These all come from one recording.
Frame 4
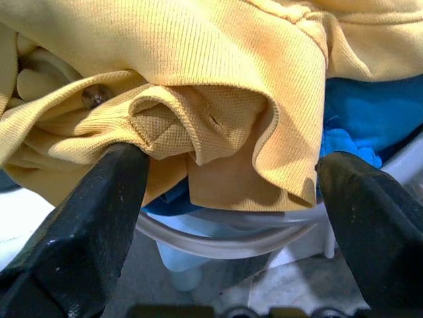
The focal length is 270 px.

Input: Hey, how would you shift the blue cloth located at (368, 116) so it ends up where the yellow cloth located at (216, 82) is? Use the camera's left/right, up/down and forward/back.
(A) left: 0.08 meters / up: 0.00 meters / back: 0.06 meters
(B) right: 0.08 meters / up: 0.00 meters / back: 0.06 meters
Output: A
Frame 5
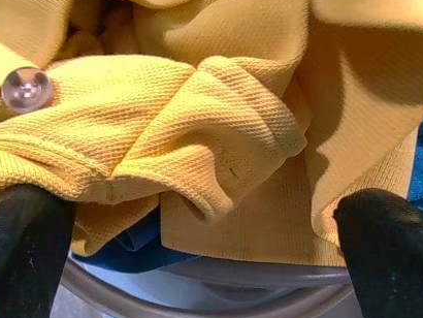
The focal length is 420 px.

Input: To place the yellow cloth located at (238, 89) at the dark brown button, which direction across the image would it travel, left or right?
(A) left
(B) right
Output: A
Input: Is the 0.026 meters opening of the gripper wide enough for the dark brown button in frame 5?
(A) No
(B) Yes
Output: B
